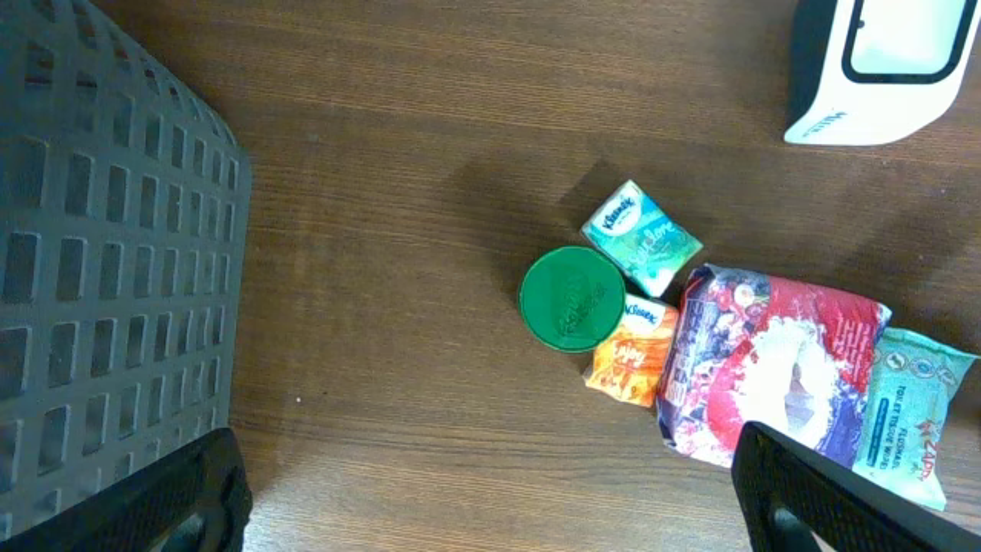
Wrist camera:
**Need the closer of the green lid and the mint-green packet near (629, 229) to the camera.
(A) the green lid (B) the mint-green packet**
(A)

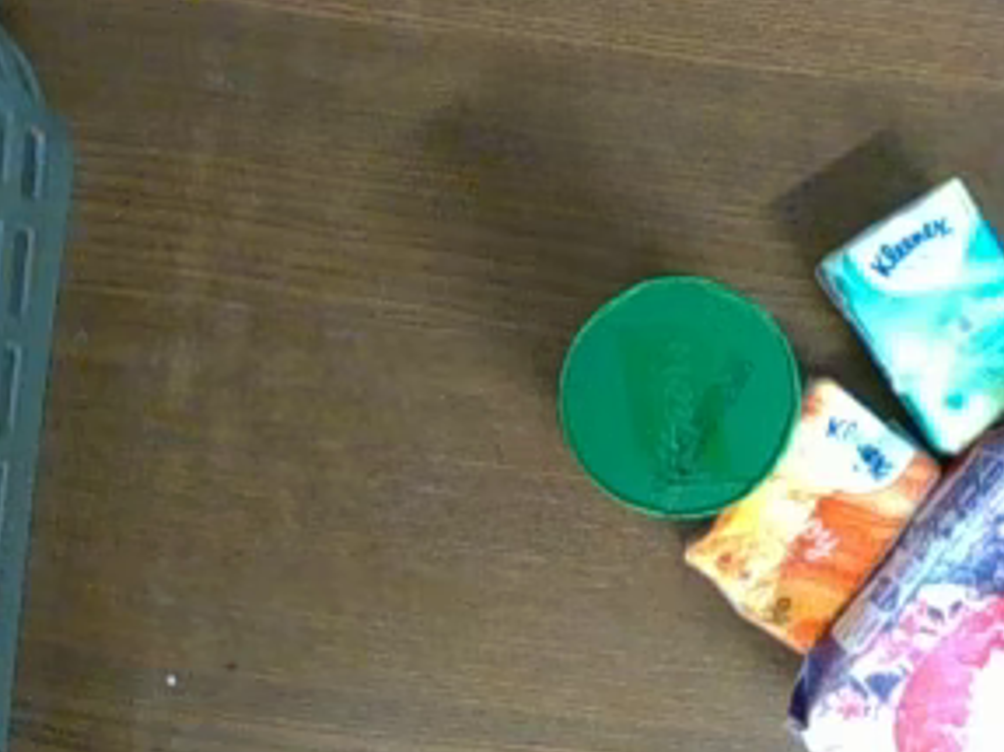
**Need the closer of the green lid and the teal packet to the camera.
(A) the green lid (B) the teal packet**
(A)

